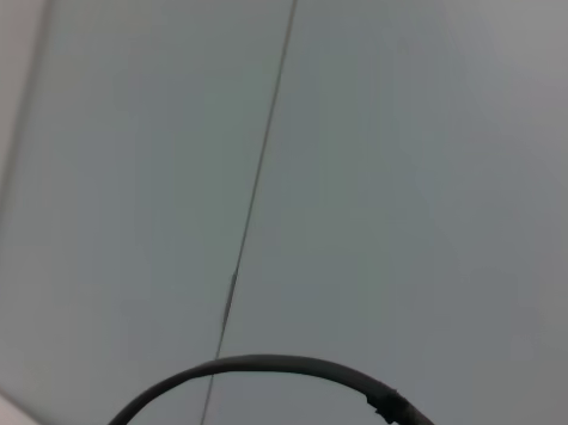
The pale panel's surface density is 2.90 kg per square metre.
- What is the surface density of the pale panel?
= The pale panel's surface density is 2.90 kg per square metre.
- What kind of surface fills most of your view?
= A plain, pale grey panelled surface
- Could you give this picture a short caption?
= A dark curved band arches in front of a pale grey surface with a slanting seam.
- distance from camera to pixel column 238, row 124? Measure in cm. No need to be exact.
= 60
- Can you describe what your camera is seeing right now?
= Most of the view is a smooth, pale grey surface, split by a thin dark seam that runs at a slant from top to bottom. A dark, curved, cable-like piece arches across the bottom of the picture. The image is rather blurry, and there are lighter areas along the left edge.
- Which is more close to camera, pixel column 339, row 413 or pixel column 489, row 309?
= pixel column 489, row 309
